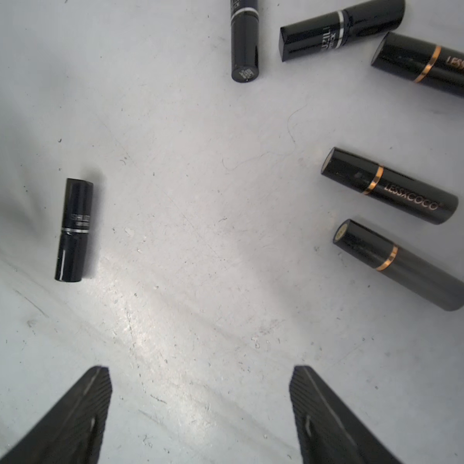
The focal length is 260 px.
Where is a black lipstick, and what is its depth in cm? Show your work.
Position in the image: (394, 261)
Edges: (394, 280), (410, 252)
Span in the image = √((410 − 394)² + (280 − 252)²) = 32 px
Physical span ≈ 1.9 cm
Distance = focal length × physical span ÷ span in the image = 260 × 1.9 ÷ 32 = 15.4 cm
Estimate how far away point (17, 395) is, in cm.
22.7
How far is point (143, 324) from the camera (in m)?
0.209
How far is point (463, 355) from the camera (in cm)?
17.1
